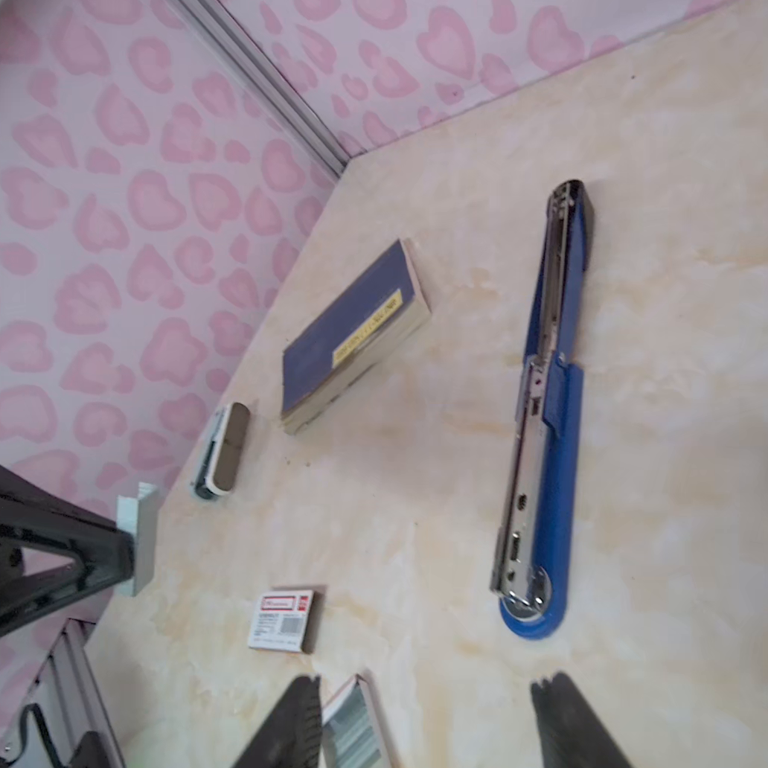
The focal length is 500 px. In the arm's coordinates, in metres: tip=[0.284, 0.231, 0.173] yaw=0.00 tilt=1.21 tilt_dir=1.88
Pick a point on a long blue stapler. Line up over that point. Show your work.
Long blue stapler: at (536, 529)
Going straight down, the gripper lands at: (679, 755)
Offset right in the picture ≈ -0.039 m
Offset up in the picture ≈ 0.096 m
Picture right, in the arm's axes = (cos(yaw), sin(yaw)) = (cos(0.00), sin(0.00)) = (1.000, 0.000)
Picture up, in the arm's axes = (-sin(yaw), cos(yaw)) = (0.000, 1.000)
Move = offset right * picture right + offset up * picture up = -0.039 * (1.000, 0.000) + 0.096 * (0.000, 1.000) = (-0.039, 0.096) m
Target = tip + move = (0.284, 0.231) + (-0.039, 0.096) = (0.245, 0.327) m
Distance to move = sqrt((-0.039)^2 + 0.096^2) = 0.104 m
Lined up before moving (within 0.02 m)? 0.104 >= 0.02, so no
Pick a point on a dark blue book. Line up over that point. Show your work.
Dark blue book: at (377, 312)
Going straight down, the gripper lands at: (679, 755)
Offset right in the picture ≈ -0.169 m
Offset up in the picture ≈ 0.340 m
Picture right, in the arm's axes = (cos(yaw), sin(yaw)) = (cos(0.00), sin(0.00)) = (1.000, 0.000)
Picture up, in the arm's axes = (-sin(yaw), cos(yaw)) = (0.000, 1.000)
Move = offset right * picture right + offset up * picture up = -0.169 * (1.000, 0.000) + 0.340 * (0.000, 1.000) = (-0.169, 0.340) m
Target = tip + move = (0.284, 0.231) + (-0.169, 0.340) = (0.115, 0.571) m
Distance to move = sqrt((-0.169)^2 + 0.340^2) = 0.380 m
Lined up before moving (within 0.02 m)? 0.380 >= 0.02, so no
